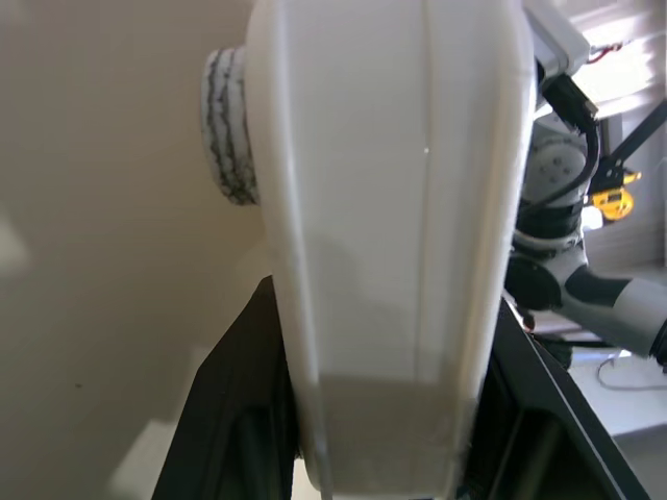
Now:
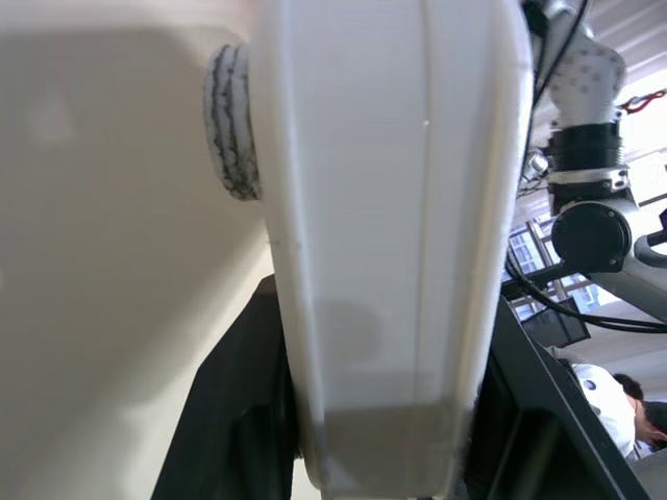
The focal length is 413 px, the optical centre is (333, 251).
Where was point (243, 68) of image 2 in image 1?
moved
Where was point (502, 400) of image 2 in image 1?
on the gripper
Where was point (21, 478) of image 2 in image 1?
out of view
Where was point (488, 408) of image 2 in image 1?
on the gripper
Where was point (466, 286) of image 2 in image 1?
moved
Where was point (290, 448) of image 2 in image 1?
on the gripper
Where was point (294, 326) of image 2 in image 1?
moved
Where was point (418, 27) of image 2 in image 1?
moved
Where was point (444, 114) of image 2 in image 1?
moved
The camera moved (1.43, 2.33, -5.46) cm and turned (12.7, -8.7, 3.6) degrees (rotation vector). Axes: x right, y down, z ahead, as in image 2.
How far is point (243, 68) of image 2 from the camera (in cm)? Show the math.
Same point in image 1: it moved, so can't triangulate
Depth by eye ~ 5.8 cm
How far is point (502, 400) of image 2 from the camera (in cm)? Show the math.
Same point in image 1: it moves with the camera, so can't triangulate
Depth by eye ~ 5.8 cm
